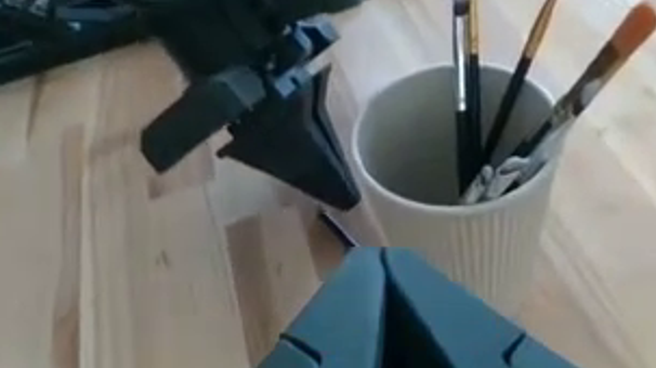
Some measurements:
Relative to the camera, the spot at pixel (557, 50) sits at a depth of 18 in.
The camera sees the spot at pixel (291, 37) at a depth of 14 in.
In the real scene, the spot at pixel (395, 31) and the spot at pixel (258, 232) are separated by 8 in, point to point.
The spot at pixel (20, 356) sits 15 in from the camera.
